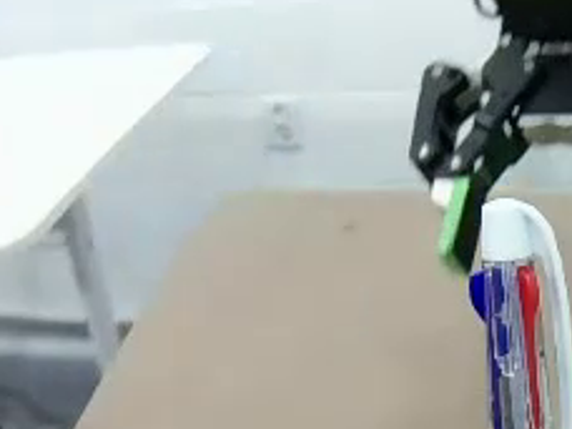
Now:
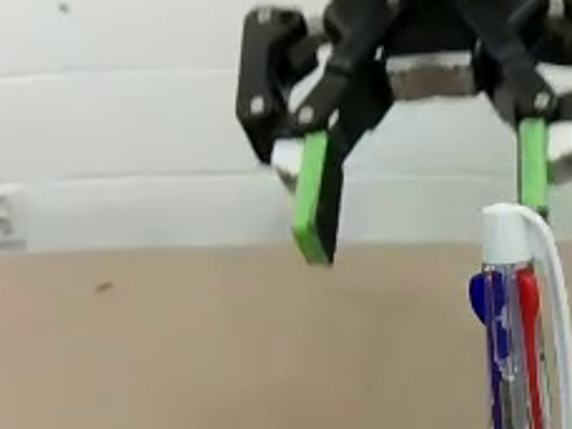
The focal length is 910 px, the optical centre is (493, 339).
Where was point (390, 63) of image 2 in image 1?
[522, 120]
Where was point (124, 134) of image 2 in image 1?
[394, 53]
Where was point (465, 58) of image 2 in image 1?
out of view
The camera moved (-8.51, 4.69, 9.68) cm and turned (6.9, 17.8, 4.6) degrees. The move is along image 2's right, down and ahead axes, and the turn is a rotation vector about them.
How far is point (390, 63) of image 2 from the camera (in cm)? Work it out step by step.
Match in image 1: (522, 120)
Lens distortion: too large to triangulate
Depth ≈ 29.5 cm
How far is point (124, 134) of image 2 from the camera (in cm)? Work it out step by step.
Match in image 1: (394, 53)
Lens distortion: too large to triangulate
Depth ≈ 145.7 cm
